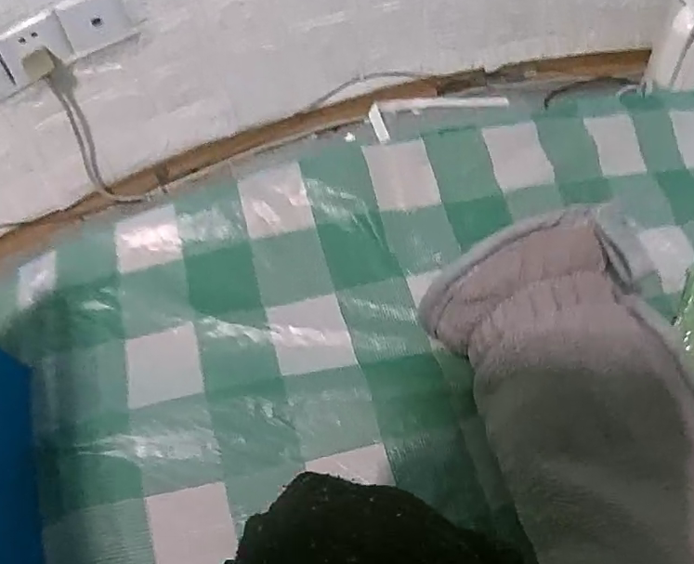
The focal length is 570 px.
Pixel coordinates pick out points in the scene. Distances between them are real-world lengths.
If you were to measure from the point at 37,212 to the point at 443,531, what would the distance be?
2.848 ft

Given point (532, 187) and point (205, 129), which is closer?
point (532, 187)

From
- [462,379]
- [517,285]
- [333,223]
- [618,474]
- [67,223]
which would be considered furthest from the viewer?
[67,223]

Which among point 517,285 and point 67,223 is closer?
point 517,285

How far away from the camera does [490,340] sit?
0.180 metres

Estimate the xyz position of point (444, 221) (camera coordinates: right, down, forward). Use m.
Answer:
(0.043, -0.028, 0.252)

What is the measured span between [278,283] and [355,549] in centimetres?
16.0

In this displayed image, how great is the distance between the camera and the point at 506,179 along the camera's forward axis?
0.262 m

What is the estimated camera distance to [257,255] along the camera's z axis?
24.4 centimetres

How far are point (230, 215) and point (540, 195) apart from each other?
0.467 feet

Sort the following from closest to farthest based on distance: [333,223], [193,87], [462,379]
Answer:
[462,379] < [333,223] < [193,87]

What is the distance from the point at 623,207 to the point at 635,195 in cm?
1.2

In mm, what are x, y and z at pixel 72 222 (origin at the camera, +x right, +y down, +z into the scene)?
(-424, -113, 819)

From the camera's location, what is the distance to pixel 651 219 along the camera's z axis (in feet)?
0.844

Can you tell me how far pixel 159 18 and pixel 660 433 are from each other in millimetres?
712

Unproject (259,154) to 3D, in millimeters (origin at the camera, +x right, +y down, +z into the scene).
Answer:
(-129, -196, 842)

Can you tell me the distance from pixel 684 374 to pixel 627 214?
123 mm

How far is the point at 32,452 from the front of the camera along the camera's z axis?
19.5cm

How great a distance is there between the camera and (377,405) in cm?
20.9

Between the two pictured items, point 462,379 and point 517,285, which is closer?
point 517,285

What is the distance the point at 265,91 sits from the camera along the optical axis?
2.601 ft

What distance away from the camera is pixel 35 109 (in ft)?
2.182

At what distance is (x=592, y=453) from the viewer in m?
0.145
